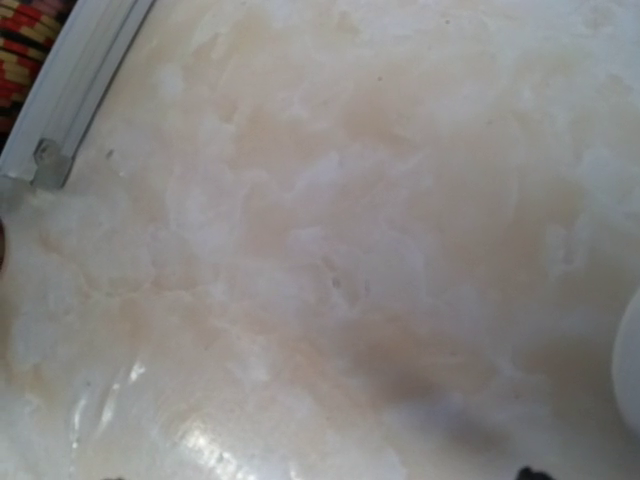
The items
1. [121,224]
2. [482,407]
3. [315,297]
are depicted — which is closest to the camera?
[482,407]

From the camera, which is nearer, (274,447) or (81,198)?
(274,447)

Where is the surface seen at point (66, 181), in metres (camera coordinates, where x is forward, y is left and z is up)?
(0.203, 0.105, 0.025)

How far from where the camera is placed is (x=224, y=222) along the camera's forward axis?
174 mm

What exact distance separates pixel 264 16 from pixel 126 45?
64 millimetres

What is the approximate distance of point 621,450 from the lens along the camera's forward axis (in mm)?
124

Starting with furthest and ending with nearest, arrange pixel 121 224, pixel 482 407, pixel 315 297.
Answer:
pixel 121 224 → pixel 315 297 → pixel 482 407

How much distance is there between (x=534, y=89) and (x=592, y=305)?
68mm

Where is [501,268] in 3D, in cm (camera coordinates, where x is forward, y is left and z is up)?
(14.3, -5.4, -0.8)

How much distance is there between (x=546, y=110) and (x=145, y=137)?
14.5 cm

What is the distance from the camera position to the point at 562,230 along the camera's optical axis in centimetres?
13.9

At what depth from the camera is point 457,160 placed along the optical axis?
152 millimetres

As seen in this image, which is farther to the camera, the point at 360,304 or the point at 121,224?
the point at 121,224

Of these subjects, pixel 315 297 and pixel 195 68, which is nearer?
pixel 315 297

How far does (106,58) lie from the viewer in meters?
0.20

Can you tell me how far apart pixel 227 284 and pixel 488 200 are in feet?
0.29

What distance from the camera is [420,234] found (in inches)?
6.01

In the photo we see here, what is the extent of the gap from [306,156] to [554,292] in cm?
8.9

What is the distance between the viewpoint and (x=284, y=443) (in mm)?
156

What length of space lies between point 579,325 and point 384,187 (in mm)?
71

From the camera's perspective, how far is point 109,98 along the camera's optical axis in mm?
202

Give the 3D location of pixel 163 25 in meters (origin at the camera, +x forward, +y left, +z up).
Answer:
(0.199, 0.063, 0.090)

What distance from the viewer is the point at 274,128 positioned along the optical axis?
0.571ft
